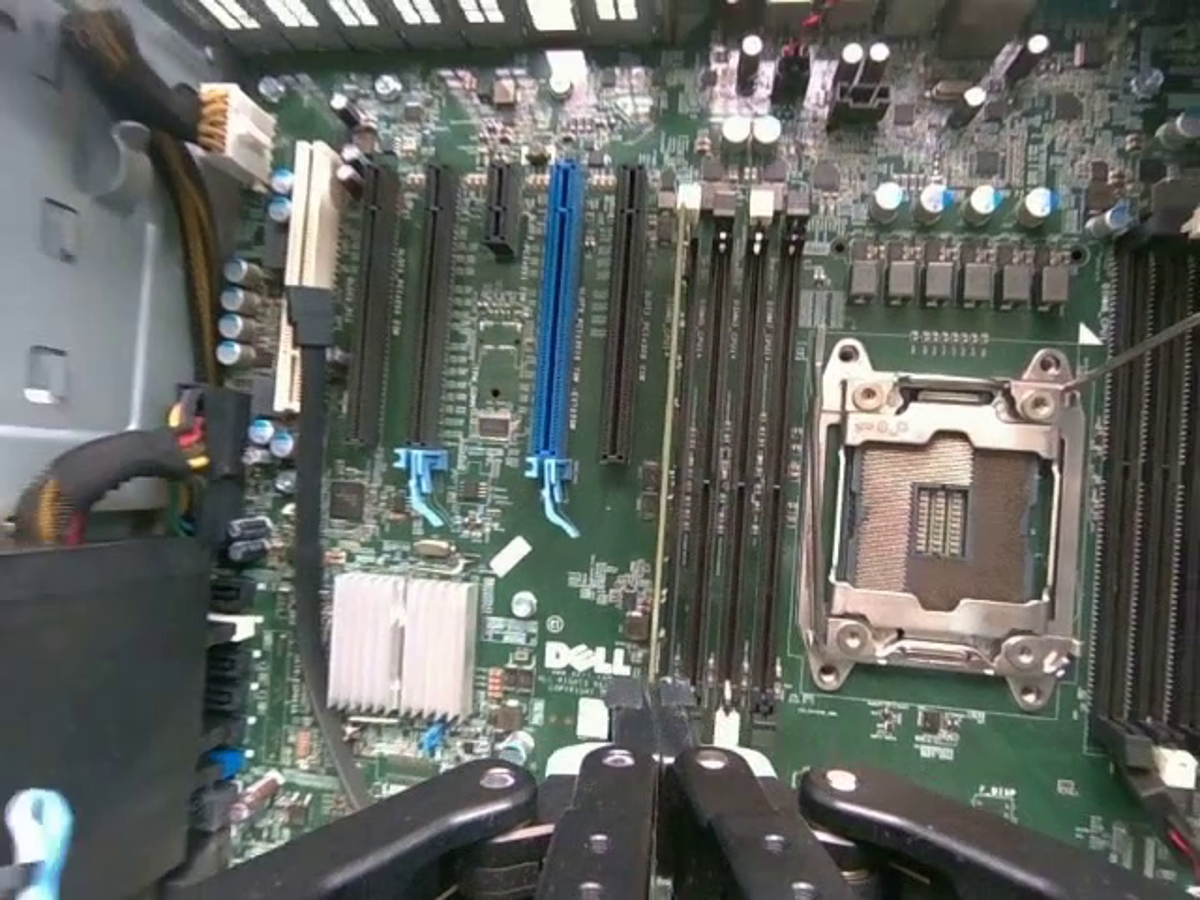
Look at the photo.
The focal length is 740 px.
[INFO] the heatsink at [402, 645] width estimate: 45 mm
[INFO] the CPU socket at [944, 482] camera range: 211 mm
